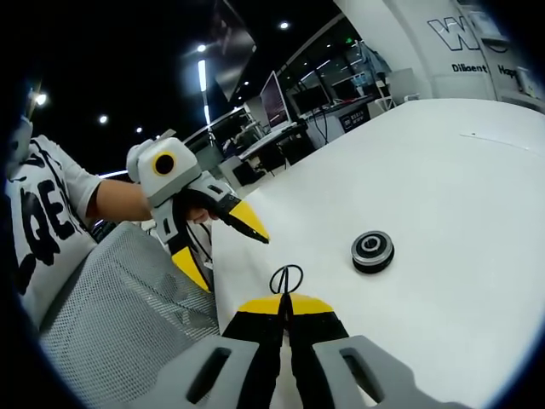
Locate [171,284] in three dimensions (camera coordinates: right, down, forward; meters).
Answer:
(-0.157, 0.108, 0.210)

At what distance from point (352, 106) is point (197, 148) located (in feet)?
14.343

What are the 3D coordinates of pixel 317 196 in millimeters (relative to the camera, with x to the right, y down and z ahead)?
(68, -24, 329)

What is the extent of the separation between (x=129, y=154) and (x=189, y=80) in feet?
12.143

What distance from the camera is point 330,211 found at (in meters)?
0.267

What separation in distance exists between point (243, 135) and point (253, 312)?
12.749ft

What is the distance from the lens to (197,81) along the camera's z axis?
8.767 ft

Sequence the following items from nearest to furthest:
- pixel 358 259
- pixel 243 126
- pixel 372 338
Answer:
pixel 372 338 → pixel 358 259 → pixel 243 126

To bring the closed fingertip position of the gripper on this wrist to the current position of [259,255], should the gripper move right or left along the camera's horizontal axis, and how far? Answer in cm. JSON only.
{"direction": "left", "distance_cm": 3.6}

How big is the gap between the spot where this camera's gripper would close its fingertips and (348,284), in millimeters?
68

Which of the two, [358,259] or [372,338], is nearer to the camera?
[372,338]

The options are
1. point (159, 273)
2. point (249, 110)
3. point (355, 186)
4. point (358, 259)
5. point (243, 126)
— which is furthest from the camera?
point (249, 110)

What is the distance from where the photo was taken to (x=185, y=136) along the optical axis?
180.24 inches

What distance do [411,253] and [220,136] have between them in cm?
389.7

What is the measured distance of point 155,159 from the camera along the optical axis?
15.5 cm

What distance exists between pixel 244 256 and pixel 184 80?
3.716 meters

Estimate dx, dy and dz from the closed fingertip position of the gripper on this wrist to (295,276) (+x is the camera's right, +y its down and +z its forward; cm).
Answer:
(1.3, 1.6, 7.2)

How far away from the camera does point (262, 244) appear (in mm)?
286

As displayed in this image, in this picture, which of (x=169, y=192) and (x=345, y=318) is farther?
(x=169, y=192)

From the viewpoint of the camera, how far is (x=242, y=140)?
11.643ft

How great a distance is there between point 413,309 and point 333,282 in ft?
0.281

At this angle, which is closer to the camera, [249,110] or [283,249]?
[283,249]

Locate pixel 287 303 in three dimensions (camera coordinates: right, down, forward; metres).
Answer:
(0.004, 0.059, 0.102)

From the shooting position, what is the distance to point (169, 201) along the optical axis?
7.40 inches

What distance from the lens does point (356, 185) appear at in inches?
11.50

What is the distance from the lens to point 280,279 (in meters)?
0.204

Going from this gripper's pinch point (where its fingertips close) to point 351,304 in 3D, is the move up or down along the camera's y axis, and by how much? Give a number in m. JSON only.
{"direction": "down", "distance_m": 0.022}
